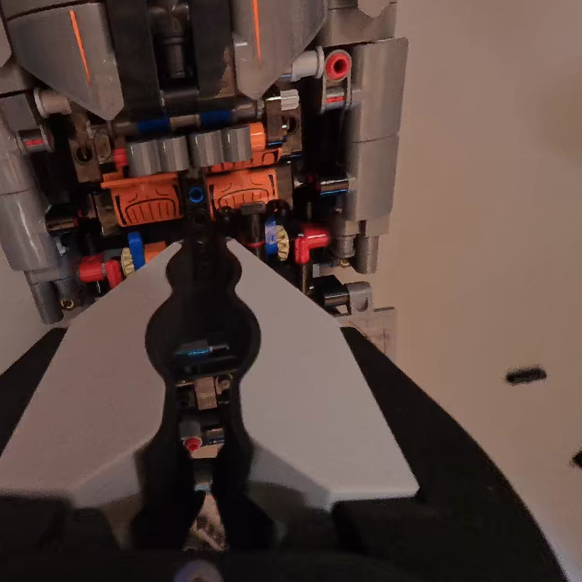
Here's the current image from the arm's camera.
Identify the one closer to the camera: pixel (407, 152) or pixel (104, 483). pixel (104, 483)
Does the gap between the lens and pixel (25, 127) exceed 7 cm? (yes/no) yes
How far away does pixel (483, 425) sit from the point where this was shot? 25.6 cm
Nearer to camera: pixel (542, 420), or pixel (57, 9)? pixel (57, 9)
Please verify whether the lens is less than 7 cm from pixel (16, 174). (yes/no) no
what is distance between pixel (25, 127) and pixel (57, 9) 3.4 cm
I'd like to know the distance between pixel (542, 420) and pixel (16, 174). 27.4 cm
